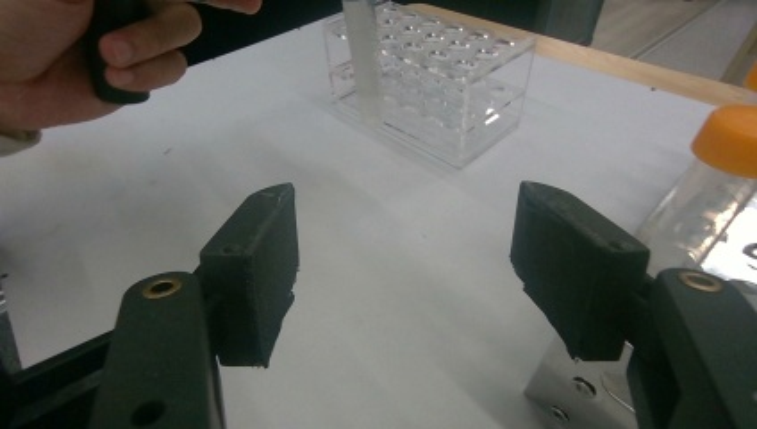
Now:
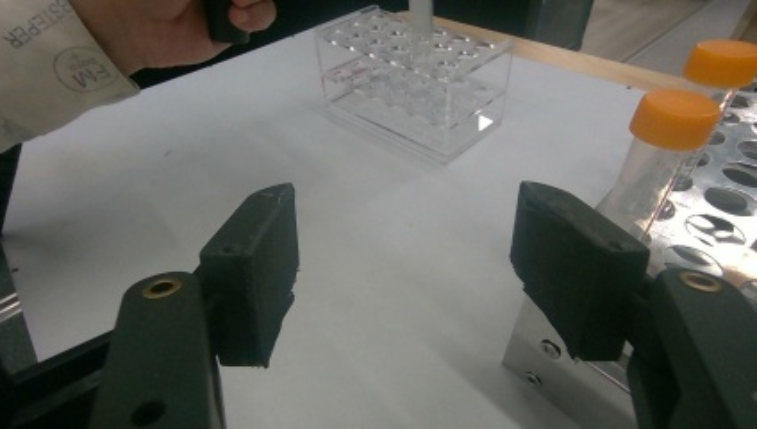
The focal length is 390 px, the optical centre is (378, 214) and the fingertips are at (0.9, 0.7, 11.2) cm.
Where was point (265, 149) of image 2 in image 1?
[268, 148]
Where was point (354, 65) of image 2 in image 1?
[364, 61]
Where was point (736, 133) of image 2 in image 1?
out of view
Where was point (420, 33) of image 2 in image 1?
[434, 28]
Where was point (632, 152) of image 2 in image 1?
[691, 174]
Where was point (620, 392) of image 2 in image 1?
out of view
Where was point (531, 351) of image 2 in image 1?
[560, 386]
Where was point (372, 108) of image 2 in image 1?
[382, 107]
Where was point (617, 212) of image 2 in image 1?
[663, 236]
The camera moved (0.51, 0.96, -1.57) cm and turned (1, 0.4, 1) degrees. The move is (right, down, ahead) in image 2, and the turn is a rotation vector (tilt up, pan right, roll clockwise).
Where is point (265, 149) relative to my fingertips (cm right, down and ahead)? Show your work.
Match in image 1: (268, 148)
Lens distortion: small
Corrected for the turn = (268, 148) rotated by (-1, -0.4, -1) degrees = (264, 157)
Parallax in y = 157 - 149 = 8 px, too small to triangulate
Depth by eye ≈ 34.0 cm
Right of the camera = (x - centre x) * depth / focal length = (265 - 378) * 34.0 / 390 = -9.9 cm
Down from the camera = (y - centre y) * depth / focal length = (149 - 214) * 34.0 / 390 = -5.7 cm
From the fingertips = (right, down, depth) - fingertips = (-9.9, -5.7, 34.0) - (0.9, 0.7, 11.2) = (-10.8, -6.4, 22.8) cm
Between the fingers? no
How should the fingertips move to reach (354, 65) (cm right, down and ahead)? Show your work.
Match in image 1: (364, 61)
Lens distortion: small
Corrected for the turn = (364, 61) rotated by (-1, -0.4, -1) degrees = (359, 69)
Parallax in x = 359 - 354 = 5 px, too small to triangulate
Depth by eye ≈ 33.5 cm
Right of the camera = (x - centre x) * depth / focal length = (354 - 378) * 33.5 / 390 = -2.1 cm
Down from the camera = (y - centre y) * depth / focal length = (65 - 214) * 33.5 / 390 = -12.8 cm
From the fingertips = (right, down, depth) - fingertips = (-2.1, -12.8, 33.5) - (0.9, 0.7, 11.2) = (-3.0, -13.5, 22.3) cm
Between the fingers? no
